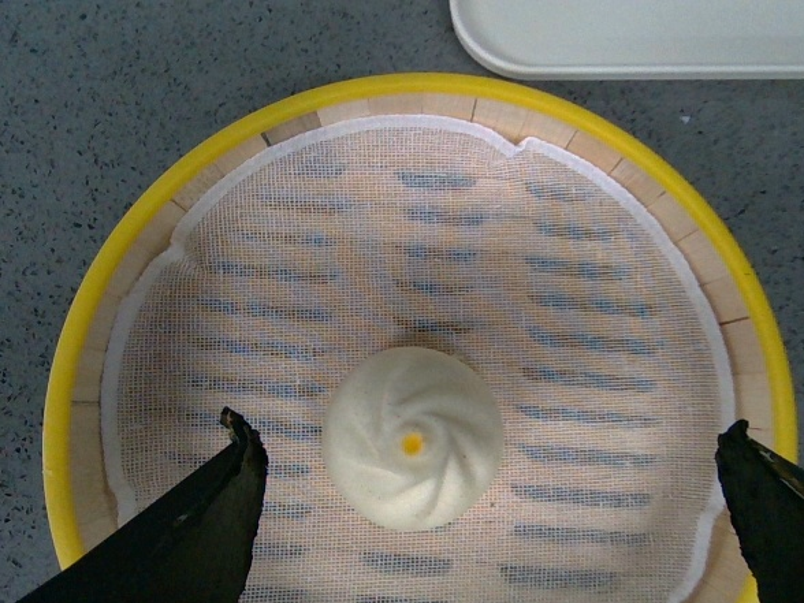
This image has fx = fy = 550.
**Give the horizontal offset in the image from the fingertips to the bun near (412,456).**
1.7 cm left

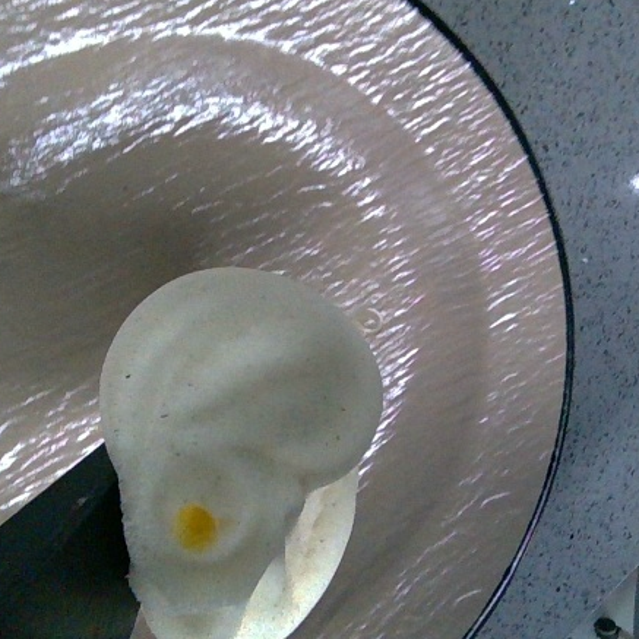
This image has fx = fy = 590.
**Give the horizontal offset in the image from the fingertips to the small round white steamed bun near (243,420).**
2.4 cm left

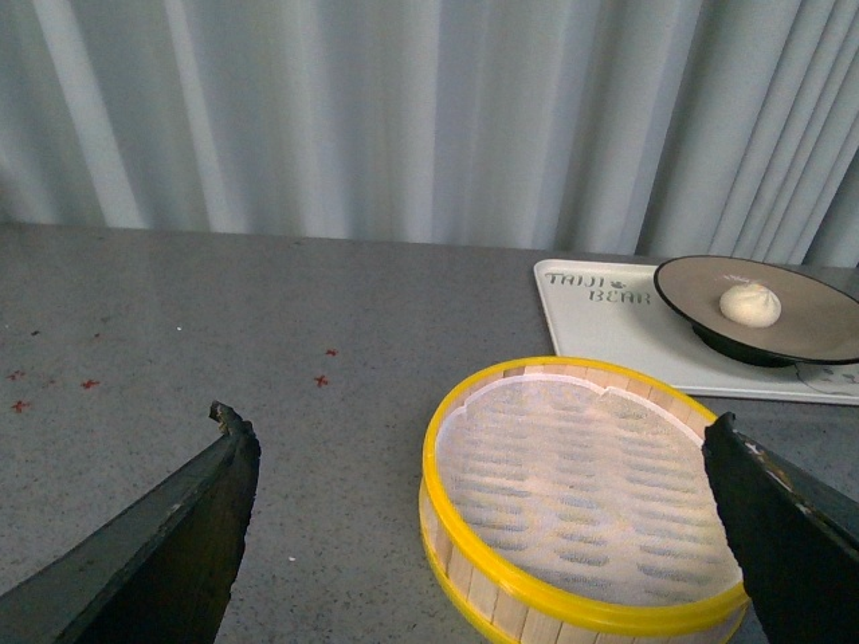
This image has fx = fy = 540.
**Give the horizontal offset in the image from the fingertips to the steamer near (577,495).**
9.3 cm right

